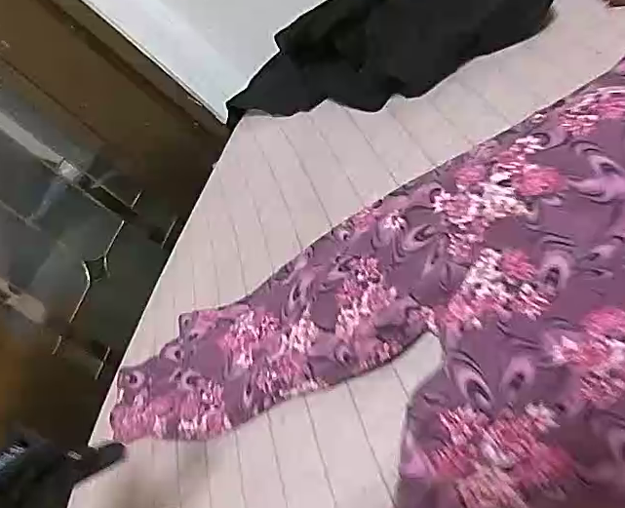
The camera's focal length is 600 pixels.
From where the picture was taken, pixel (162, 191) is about 115.2 centimetres away.
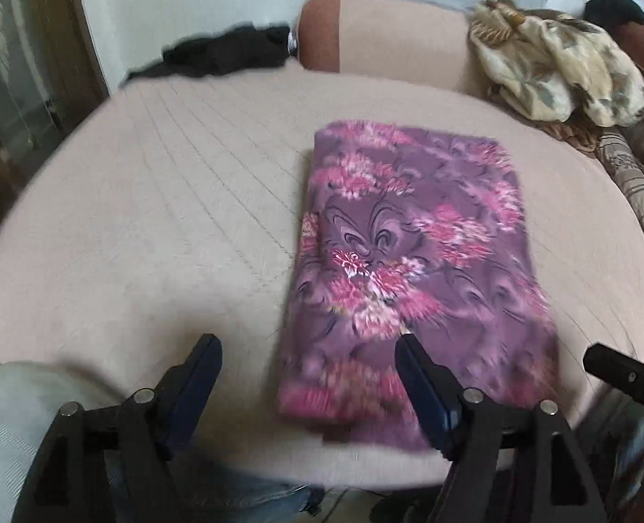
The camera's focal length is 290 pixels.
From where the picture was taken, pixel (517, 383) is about 15.5 centimetres away.
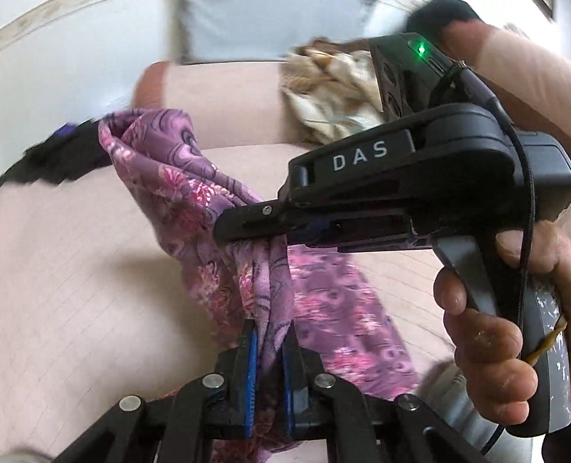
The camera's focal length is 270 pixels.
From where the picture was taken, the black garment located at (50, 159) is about 51.6 centimetres away.
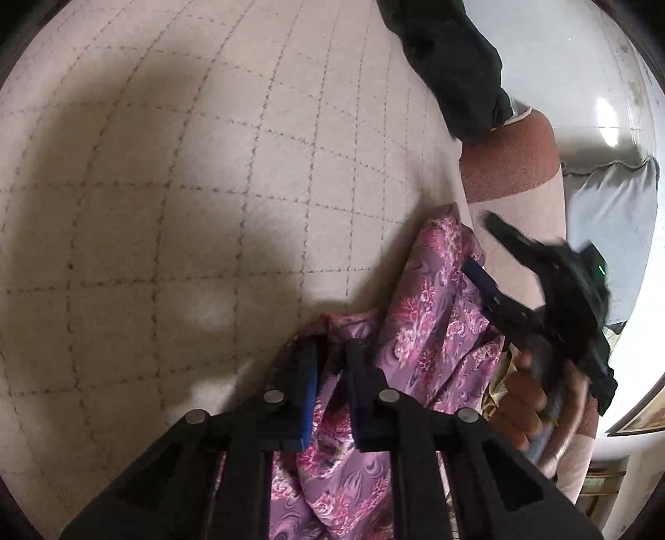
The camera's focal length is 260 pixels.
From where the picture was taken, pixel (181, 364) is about 8.6 centimetres away.
